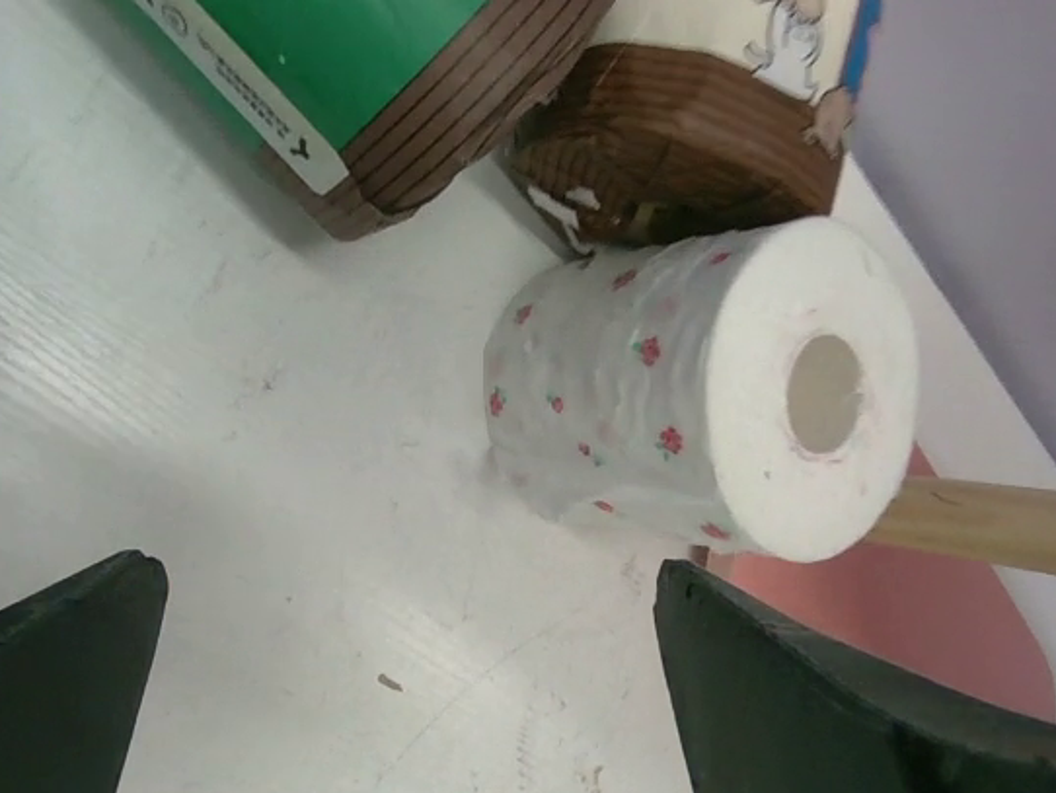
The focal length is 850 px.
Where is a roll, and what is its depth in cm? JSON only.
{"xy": [704, 361], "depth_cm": 24.2}
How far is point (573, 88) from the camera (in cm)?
26.8
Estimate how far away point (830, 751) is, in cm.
8.3
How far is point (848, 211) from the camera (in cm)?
44.7
